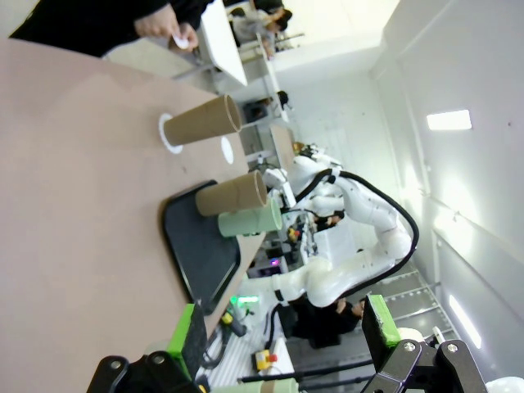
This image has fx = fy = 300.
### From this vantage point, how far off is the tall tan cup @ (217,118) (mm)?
590

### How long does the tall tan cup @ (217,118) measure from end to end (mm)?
171

